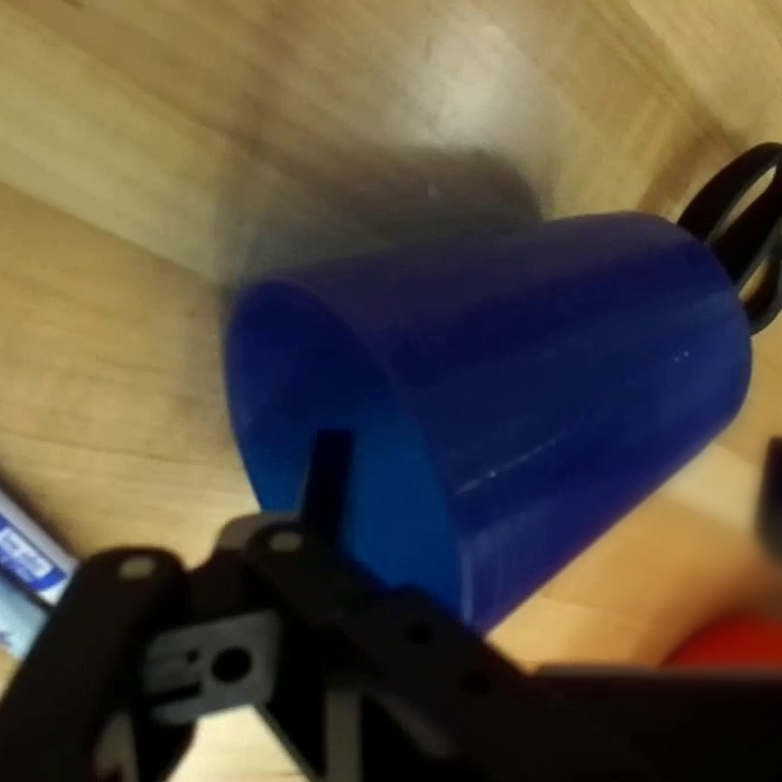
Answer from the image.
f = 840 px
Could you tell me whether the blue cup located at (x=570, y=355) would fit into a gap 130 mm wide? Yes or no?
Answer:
yes
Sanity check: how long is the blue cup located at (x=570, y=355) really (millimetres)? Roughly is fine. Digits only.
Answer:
114
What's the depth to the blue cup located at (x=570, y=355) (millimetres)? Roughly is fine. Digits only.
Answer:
153
